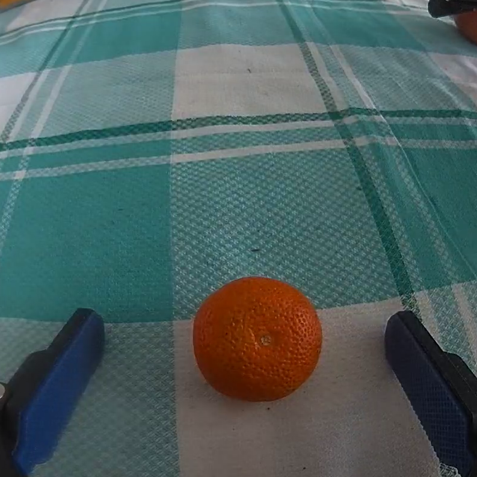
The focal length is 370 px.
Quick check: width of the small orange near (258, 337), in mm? roughly 33 mm
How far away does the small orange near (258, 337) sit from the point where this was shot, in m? Roughly 0.087 m.
